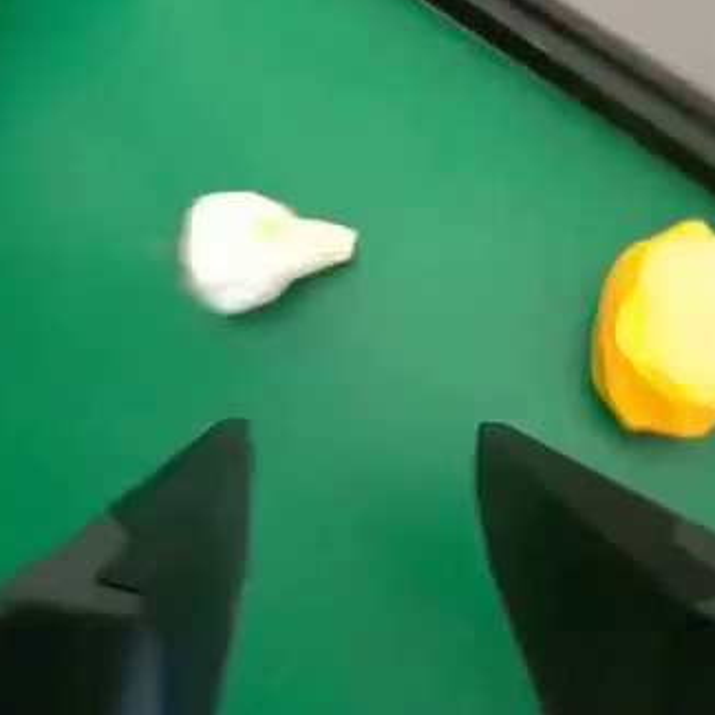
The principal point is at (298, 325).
### Could you estimate the x, y, z coordinates of the garlic bulb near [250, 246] relative to the camera? I'd like them in cm, and the axes are x right, y down, z forward.
(-1.7, -2.8, 25.3)

